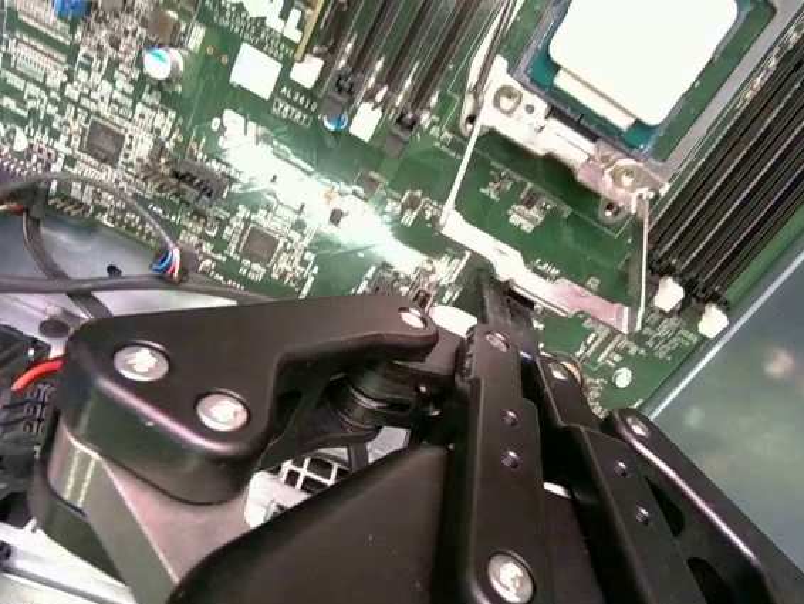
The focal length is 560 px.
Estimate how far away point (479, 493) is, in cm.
7.3
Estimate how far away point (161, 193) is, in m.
0.19
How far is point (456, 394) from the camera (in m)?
0.10
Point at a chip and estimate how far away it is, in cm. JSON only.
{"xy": [105, 141], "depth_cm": 18.4}
